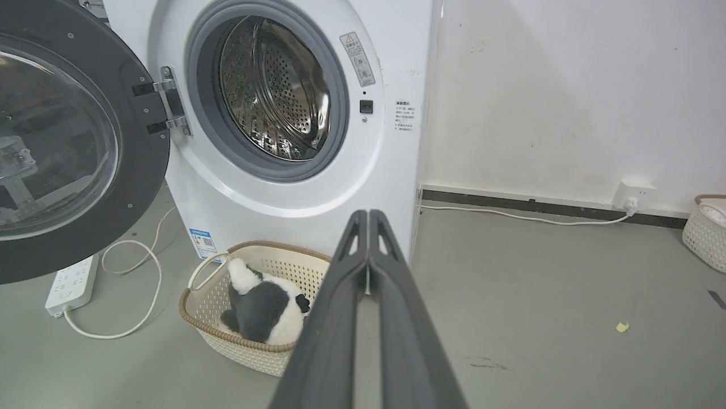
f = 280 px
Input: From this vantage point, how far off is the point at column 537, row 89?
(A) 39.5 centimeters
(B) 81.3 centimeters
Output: (B) 81.3 centimeters
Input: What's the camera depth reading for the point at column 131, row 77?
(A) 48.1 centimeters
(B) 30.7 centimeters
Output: (A) 48.1 centimeters
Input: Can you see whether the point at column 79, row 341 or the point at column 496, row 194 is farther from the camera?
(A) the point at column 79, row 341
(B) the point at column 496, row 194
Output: (B) the point at column 496, row 194
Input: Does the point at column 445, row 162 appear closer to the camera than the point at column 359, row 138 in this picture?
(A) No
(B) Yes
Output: (A) No
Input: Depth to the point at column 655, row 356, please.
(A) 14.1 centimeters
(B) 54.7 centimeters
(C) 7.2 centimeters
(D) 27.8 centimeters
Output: (B) 54.7 centimeters
